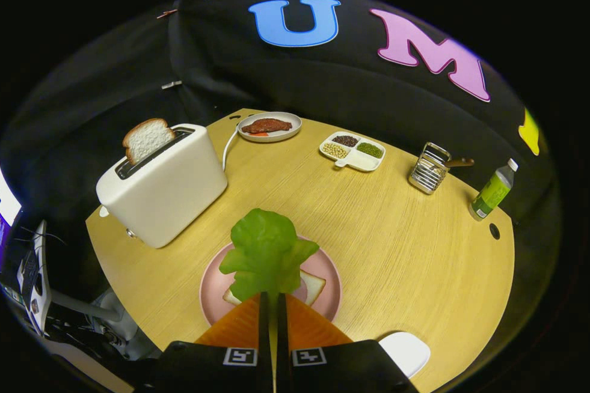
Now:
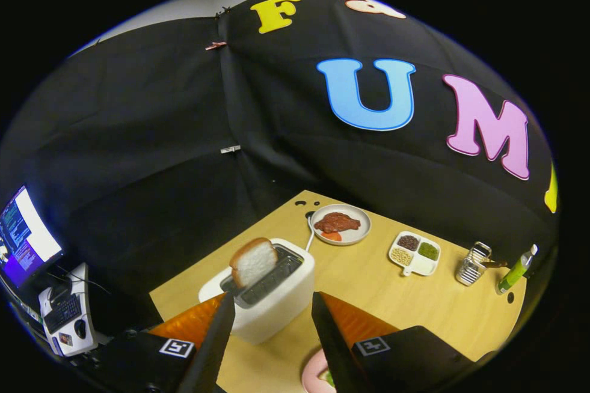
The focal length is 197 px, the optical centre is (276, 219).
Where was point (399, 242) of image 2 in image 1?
[334, 139]
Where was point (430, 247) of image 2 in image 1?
[373, 147]
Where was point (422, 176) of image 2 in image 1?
[356, 82]
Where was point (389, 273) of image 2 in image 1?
[320, 166]
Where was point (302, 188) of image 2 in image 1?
[240, 107]
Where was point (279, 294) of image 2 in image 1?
[159, 160]
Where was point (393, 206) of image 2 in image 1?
[331, 115]
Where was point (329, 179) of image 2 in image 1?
[267, 97]
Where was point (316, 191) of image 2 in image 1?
[253, 108]
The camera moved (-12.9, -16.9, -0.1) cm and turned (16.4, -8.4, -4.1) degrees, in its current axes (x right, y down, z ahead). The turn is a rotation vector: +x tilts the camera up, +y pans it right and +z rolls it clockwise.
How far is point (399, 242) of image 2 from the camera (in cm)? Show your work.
Same point in image 1: (334, 139)
Lens distortion: too large to triangulate
Depth ≈ 51.8 cm
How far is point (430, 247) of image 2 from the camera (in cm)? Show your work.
Same point in image 1: (373, 147)
Lens distortion: too large to triangulate
Depth ≈ 46.5 cm
